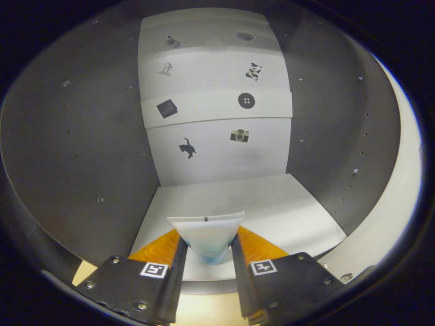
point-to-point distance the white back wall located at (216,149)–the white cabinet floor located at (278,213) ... 21.3 cm
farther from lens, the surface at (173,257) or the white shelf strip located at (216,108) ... The white shelf strip located at (216,108)
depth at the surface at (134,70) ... 22.6 cm
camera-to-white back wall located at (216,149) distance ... 35.2 cm
